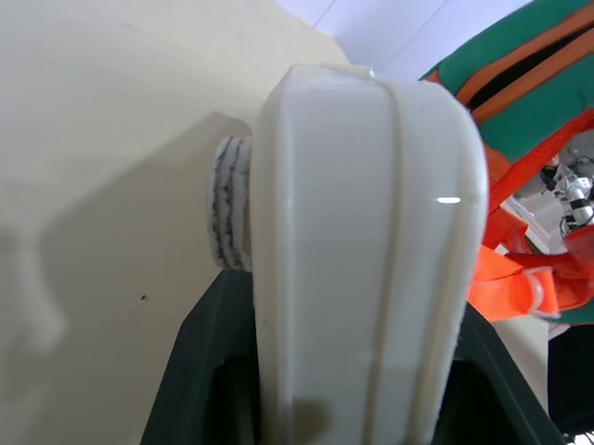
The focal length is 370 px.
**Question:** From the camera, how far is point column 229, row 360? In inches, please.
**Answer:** 2.4 inches.

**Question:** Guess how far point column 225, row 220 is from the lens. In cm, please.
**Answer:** 6.2 centimetres.

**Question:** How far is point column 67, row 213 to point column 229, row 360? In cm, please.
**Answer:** 10.8 centimetres.

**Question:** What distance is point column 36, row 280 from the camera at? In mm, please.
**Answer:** 113 millimetres.

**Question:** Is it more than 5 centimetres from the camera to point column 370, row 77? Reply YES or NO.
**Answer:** YES.

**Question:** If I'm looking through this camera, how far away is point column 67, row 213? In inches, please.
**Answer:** 5.3 inches.

